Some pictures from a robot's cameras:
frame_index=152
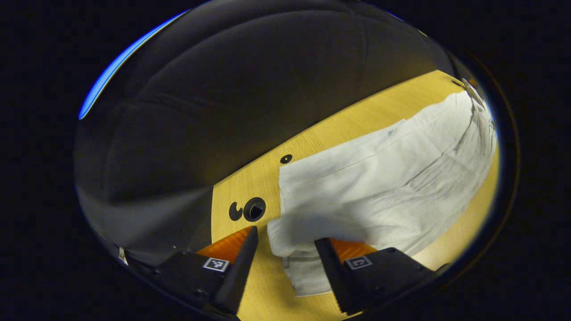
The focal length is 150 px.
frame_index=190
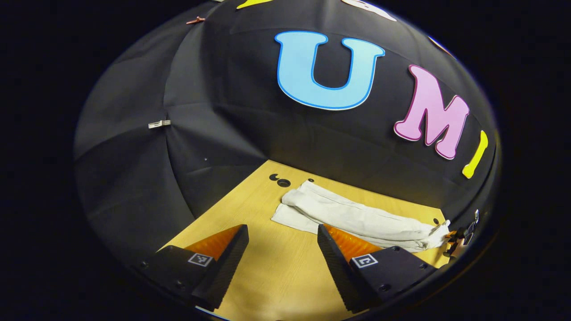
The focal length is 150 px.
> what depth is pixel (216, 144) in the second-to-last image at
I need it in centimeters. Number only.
21.9
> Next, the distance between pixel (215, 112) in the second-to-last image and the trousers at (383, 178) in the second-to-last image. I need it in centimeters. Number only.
24.8
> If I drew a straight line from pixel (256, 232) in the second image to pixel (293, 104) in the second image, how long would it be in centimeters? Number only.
45.1
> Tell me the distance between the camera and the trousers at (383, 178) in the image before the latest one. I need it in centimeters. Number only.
15.5
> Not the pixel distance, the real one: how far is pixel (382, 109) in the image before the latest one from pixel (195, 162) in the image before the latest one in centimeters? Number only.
39.7
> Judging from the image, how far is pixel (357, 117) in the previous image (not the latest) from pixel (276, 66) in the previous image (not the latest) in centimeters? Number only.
19.6
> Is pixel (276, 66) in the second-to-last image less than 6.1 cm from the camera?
Nope.
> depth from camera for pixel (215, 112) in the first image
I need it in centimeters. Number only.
16.5
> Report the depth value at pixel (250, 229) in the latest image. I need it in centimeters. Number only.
33.9
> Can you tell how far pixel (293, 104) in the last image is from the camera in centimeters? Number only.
42.6
